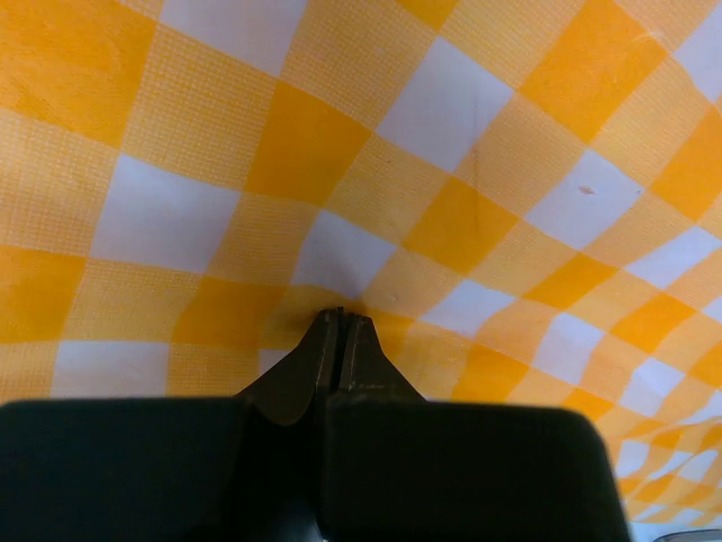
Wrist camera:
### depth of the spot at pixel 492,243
I'd say 14.4 cm.

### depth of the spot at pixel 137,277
I'd say 11.8 cm.

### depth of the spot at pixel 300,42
I'd say 9.7 cm.

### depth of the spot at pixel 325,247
I'd say 13.0 cm.

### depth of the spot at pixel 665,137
I'd say 13.5 cm.

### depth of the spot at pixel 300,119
I'd say 10.7 cm.

